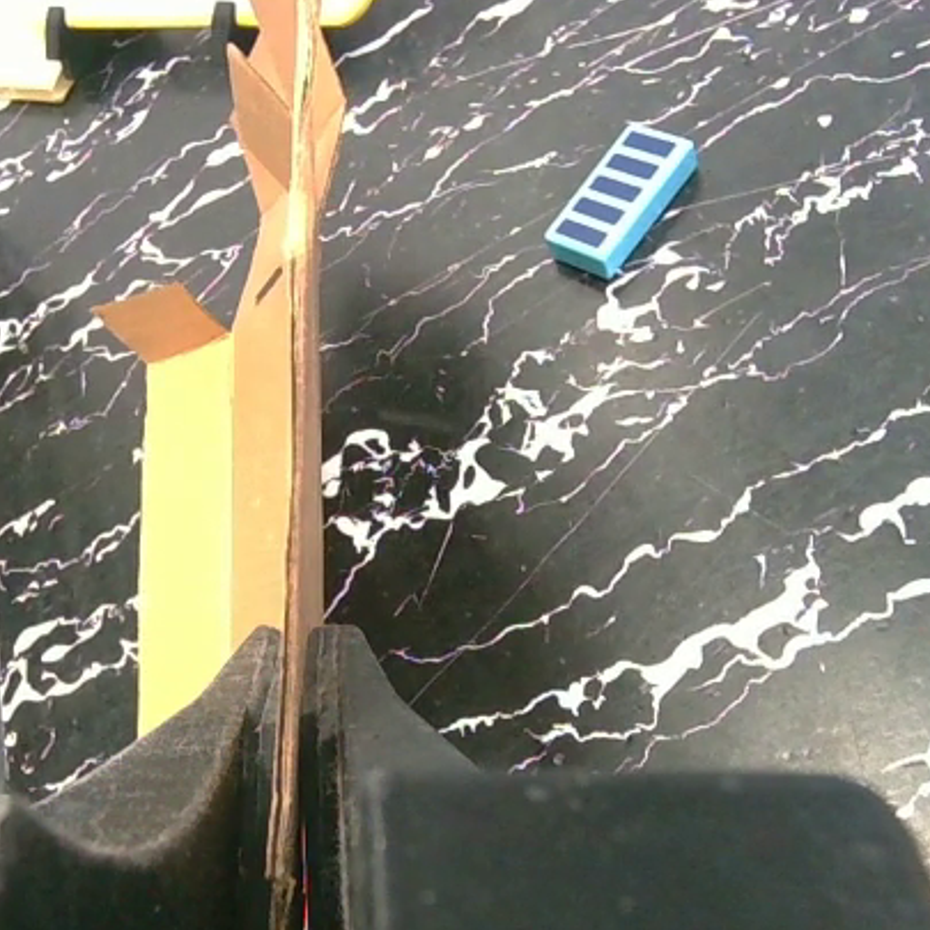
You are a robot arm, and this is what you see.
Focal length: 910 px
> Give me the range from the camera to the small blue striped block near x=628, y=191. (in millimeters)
342 mm.
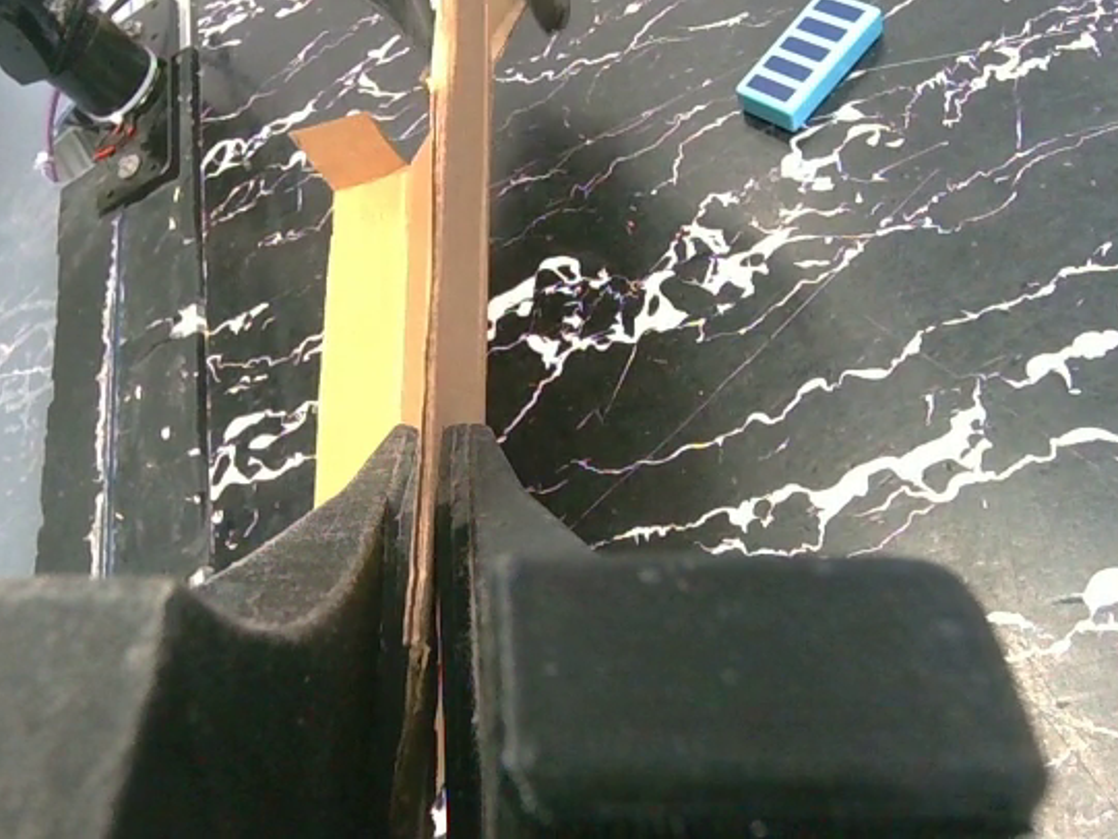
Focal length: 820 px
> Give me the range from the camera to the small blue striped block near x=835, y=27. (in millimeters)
333 mm.
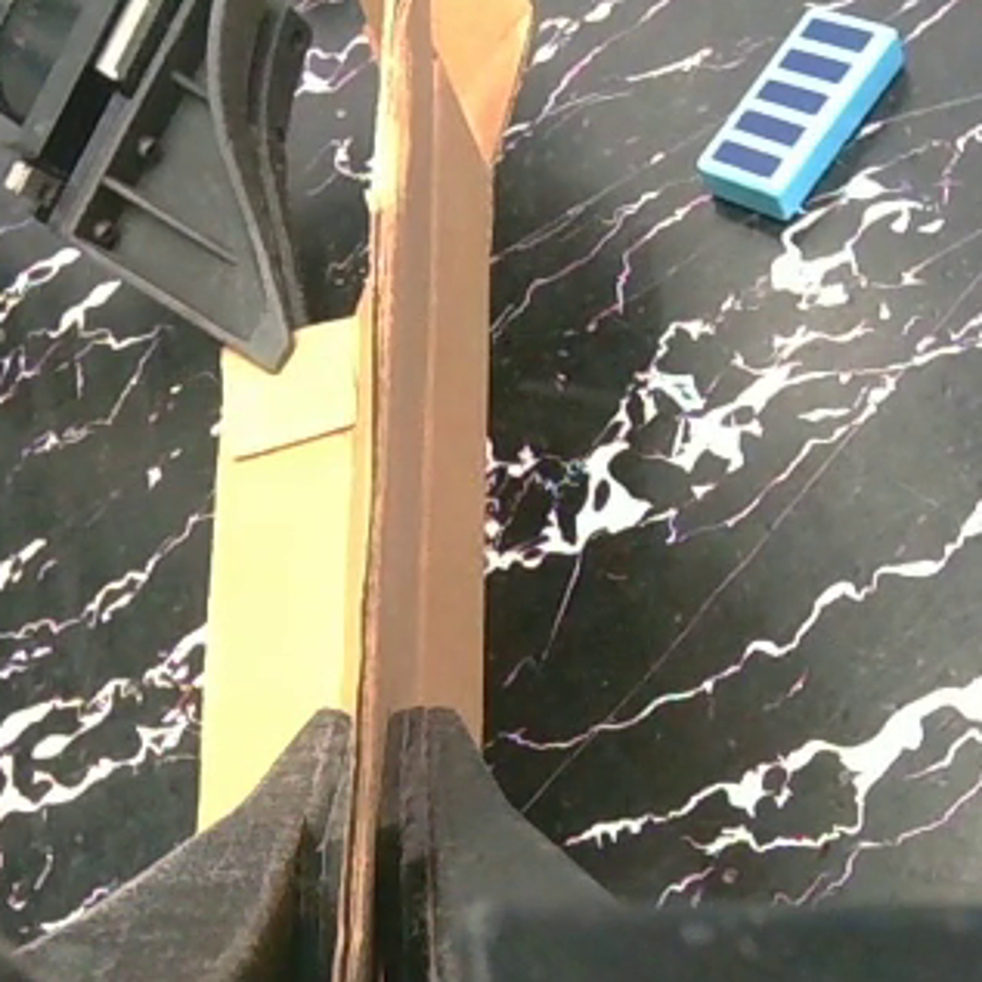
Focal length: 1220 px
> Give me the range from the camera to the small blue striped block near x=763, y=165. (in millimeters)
337 mm.
